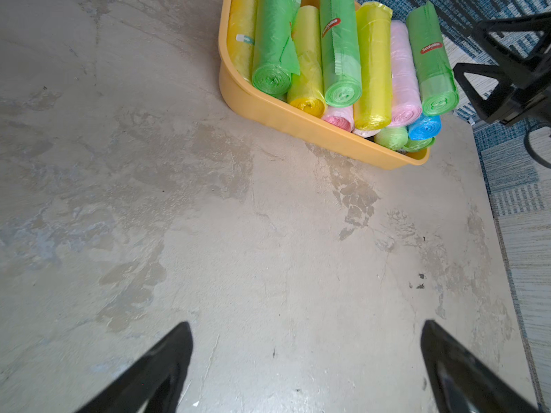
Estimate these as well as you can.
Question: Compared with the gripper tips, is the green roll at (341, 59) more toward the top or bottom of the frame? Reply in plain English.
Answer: The green roll at (341, 59) is nearer the top of the frame than the gripper tips.

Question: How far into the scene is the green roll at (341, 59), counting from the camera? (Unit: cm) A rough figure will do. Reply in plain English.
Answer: The depth at the green roll at (341, 59) is 24 cm.

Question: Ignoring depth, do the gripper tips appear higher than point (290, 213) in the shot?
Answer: No.

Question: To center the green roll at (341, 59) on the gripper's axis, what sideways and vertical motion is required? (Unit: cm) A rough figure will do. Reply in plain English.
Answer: The sideways and vertical offset from the gripper's axis to the green roll at (341, 59) is 3 cm to the right and 10 cm up.

